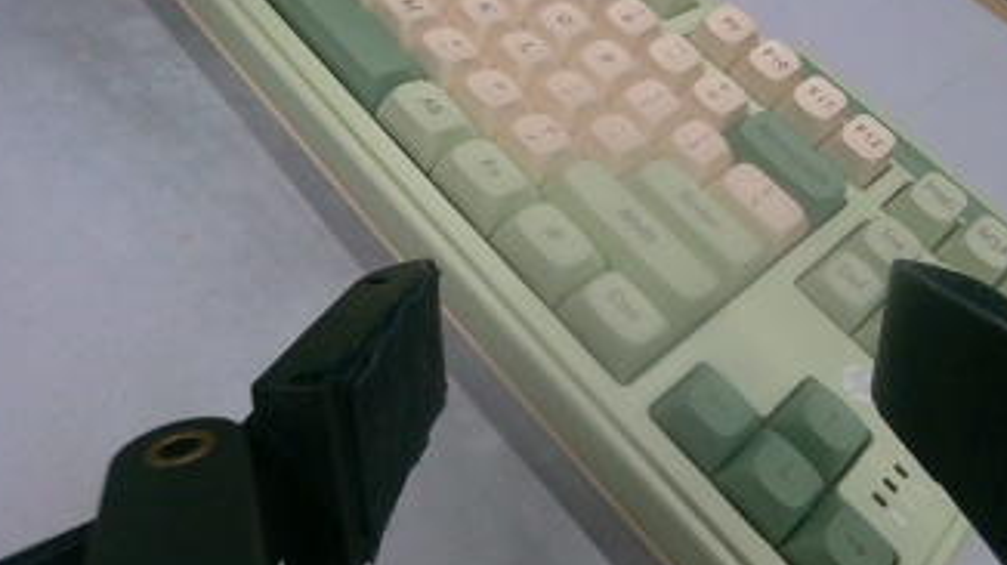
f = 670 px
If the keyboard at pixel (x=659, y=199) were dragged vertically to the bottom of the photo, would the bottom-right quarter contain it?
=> yes
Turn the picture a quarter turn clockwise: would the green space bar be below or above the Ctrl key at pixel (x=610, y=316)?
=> above
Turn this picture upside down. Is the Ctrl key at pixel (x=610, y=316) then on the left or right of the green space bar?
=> left
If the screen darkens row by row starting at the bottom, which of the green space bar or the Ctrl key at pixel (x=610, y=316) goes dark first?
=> the Ctrl key
